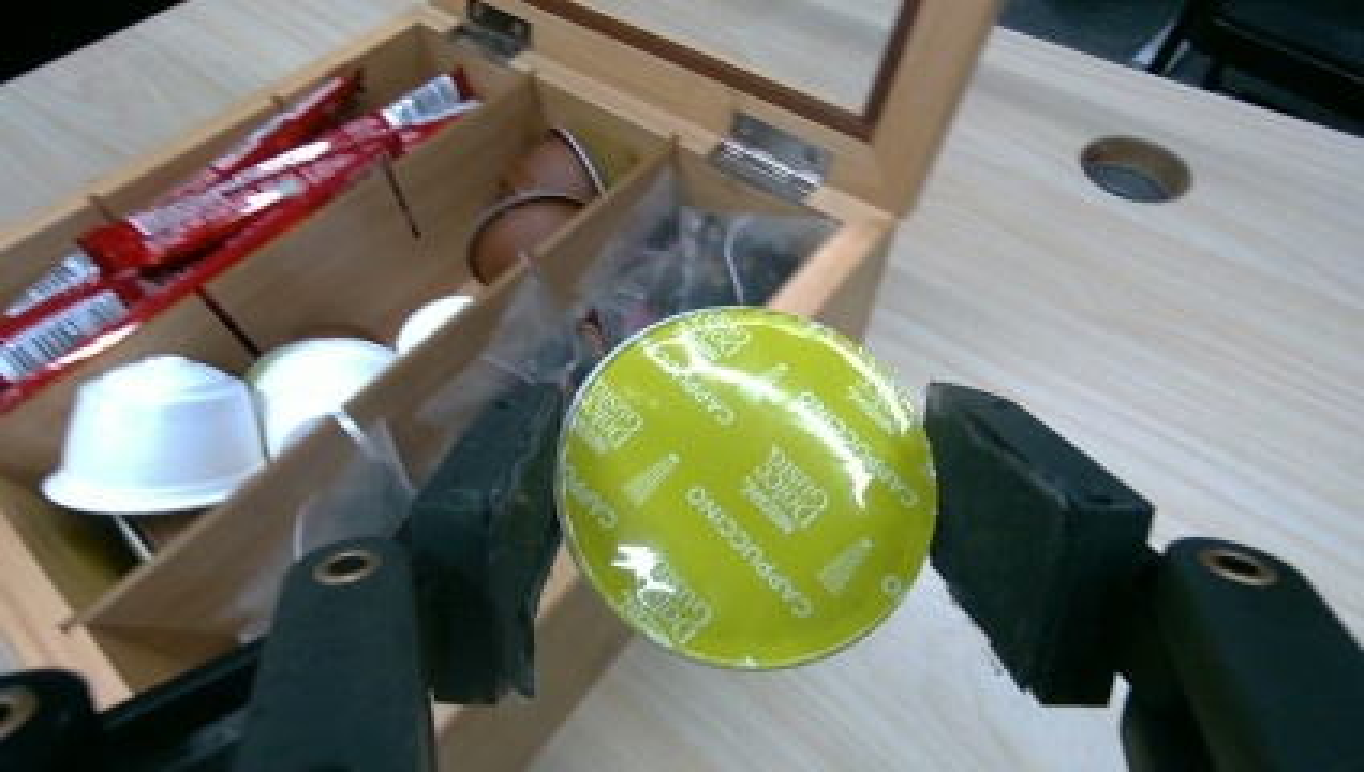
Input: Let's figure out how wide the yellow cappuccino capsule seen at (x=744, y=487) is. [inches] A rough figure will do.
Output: I'd put it at 2 inches.
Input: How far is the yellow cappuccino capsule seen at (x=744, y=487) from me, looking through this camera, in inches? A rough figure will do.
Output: 3 inches from the camera.
